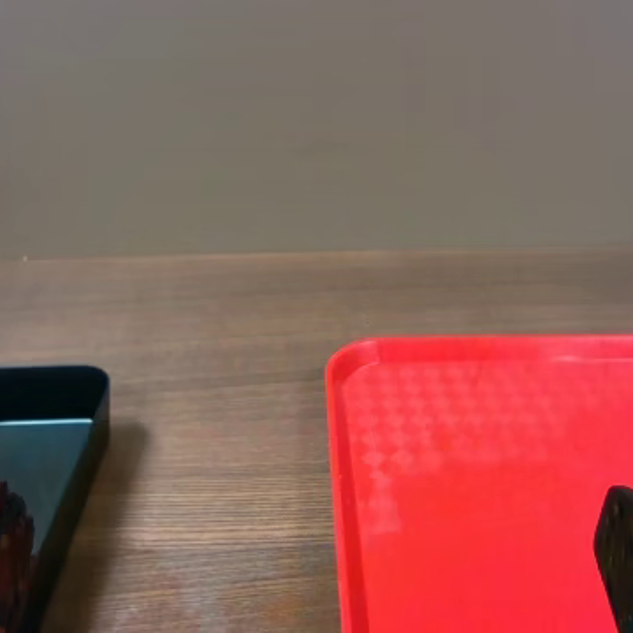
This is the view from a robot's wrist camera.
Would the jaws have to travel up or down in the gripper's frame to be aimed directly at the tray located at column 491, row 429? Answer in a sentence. For pointing at the tray located at column 491, row 429, the required vertical shift in the gripper's own frame is down.
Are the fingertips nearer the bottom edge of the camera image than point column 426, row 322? Yes.
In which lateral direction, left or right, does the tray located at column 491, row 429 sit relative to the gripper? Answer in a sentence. With the gripper as reference, the tray located at column 491, row 429 sits to the right.
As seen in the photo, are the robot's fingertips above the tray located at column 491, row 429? No.
